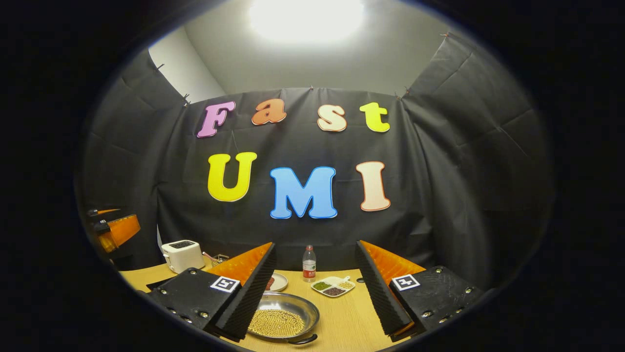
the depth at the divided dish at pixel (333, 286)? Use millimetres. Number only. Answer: 516
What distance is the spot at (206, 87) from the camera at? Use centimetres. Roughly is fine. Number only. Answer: 196
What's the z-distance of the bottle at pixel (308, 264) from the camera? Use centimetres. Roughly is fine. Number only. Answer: 60
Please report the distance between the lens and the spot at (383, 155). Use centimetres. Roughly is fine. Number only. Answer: 85
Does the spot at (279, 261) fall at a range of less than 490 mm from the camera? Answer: no
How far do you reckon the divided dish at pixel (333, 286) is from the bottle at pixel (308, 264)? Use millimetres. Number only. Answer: 161
